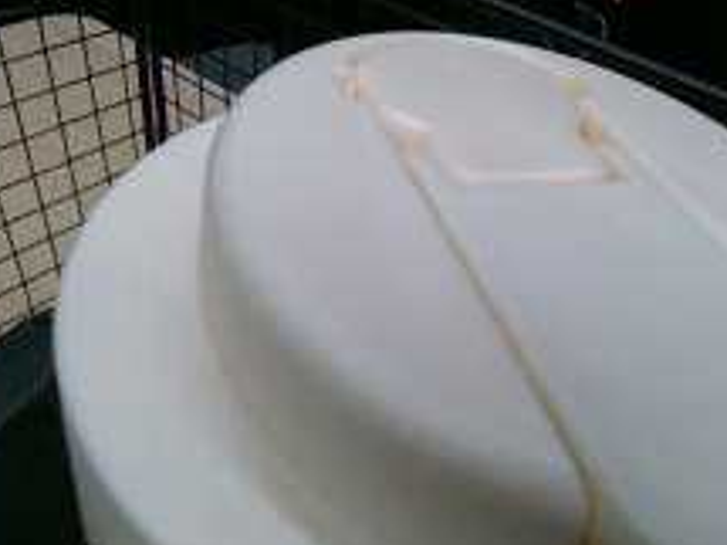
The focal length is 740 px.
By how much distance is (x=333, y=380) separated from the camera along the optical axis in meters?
0.056

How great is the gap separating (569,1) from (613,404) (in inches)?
64.49

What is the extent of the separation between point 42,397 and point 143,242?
0.018m

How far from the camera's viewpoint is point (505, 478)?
52mm

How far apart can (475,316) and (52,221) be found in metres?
0.323

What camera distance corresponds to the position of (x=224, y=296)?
6.4 centimetres

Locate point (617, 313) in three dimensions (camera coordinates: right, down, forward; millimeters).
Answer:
(22, 4, 63)

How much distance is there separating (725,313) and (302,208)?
0.129 feet

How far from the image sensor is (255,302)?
6.1 cm

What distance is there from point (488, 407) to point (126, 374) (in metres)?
0.031

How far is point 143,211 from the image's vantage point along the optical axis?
7.9 centimetres

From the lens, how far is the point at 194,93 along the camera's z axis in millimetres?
449

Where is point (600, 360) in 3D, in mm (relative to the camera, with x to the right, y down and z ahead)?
(19, 7, 59)

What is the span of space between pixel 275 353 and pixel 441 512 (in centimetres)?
1.8

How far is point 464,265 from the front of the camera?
0.212 feet

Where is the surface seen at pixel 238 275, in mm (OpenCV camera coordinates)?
(-10, 0, 63)

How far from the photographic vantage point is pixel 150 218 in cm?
7.8

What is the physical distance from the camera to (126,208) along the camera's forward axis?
0.079 meters
